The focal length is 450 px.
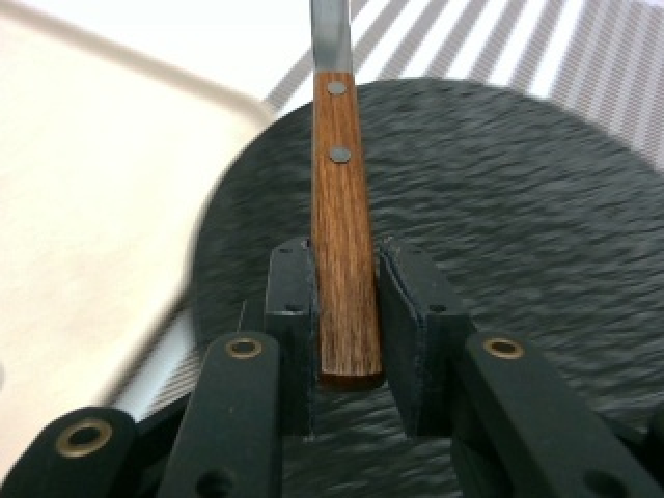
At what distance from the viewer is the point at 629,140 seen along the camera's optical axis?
0.801ft

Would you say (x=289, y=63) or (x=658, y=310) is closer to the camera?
(x=658, y=310)

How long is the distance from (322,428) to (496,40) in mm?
249

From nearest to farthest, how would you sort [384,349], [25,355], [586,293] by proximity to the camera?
[384,349], [25,355], [586,293]

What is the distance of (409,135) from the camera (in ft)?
0.70

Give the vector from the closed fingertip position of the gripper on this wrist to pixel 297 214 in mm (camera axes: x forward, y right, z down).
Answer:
(74, -17, -21)

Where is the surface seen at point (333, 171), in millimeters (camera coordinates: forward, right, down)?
(112, 0, -19)

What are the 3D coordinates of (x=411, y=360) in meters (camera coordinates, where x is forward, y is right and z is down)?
(0.076, 0.013, 0.018)

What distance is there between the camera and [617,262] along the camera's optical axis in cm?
19.1

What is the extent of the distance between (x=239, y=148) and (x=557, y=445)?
0.637 ft

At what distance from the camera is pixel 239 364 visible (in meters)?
0.06

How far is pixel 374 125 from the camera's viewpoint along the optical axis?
8.38 inches

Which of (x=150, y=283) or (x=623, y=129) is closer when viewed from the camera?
(x=150, y=283)

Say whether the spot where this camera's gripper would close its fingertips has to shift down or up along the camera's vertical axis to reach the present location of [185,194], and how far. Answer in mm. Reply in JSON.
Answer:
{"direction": "up", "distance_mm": 32}

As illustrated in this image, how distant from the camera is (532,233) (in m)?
0.20

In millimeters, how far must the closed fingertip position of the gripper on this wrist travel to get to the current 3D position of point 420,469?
75

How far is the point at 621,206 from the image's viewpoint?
200 mm

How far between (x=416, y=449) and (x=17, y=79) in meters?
0.27

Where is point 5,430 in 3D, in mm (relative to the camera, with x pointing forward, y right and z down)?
(151, -115, 64)

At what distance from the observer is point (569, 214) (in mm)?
202

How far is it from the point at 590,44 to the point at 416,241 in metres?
0.19

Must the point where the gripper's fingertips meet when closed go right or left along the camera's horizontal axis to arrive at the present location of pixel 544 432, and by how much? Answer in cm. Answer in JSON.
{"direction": "right", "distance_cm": 2.2}

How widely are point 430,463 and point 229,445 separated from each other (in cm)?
11.4

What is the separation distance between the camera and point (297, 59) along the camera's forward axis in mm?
259

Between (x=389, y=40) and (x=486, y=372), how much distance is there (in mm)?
252

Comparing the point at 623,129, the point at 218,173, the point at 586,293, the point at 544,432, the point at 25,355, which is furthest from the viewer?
the point at 623,129

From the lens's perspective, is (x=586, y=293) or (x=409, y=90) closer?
(x=586, y=293)
